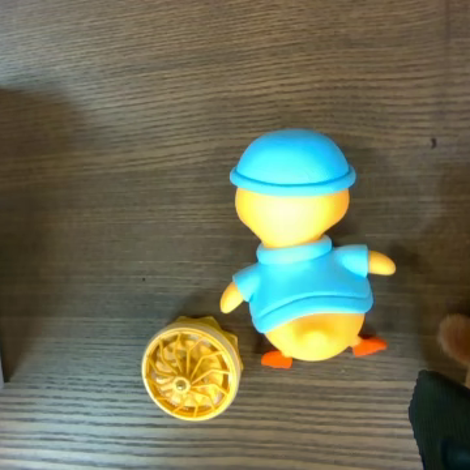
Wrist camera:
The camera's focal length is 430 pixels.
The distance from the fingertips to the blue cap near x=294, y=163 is 4.2 in.
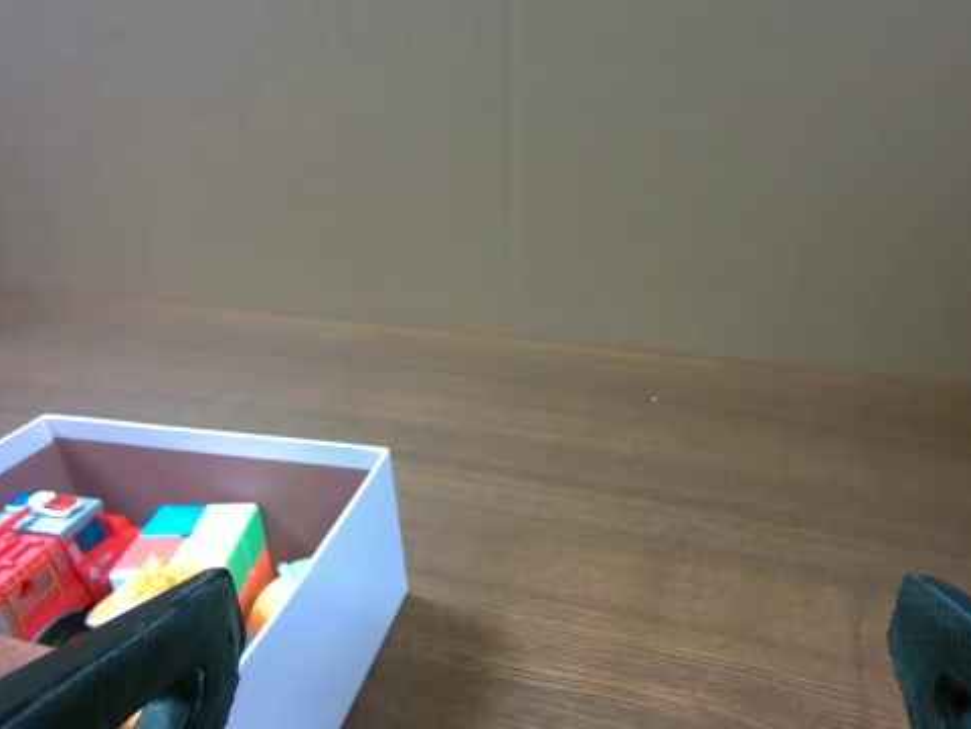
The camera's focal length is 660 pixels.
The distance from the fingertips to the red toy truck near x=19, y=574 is 11.5 in.
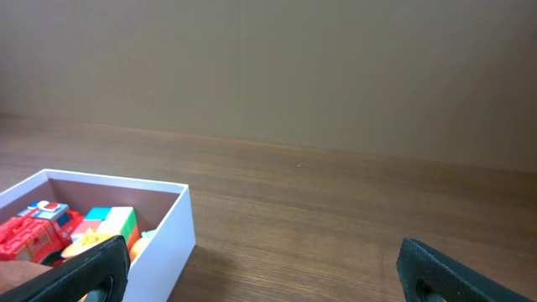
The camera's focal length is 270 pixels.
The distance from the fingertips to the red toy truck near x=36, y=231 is 11.5 in.
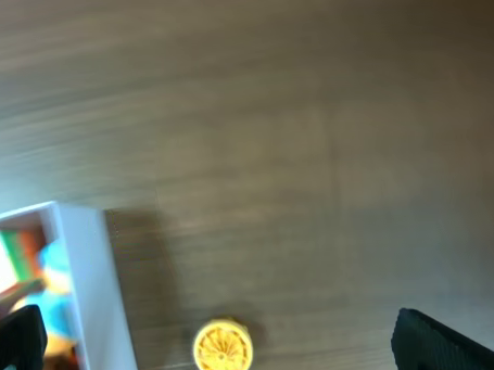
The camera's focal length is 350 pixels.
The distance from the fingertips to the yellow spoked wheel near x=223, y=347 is 9.0 in.
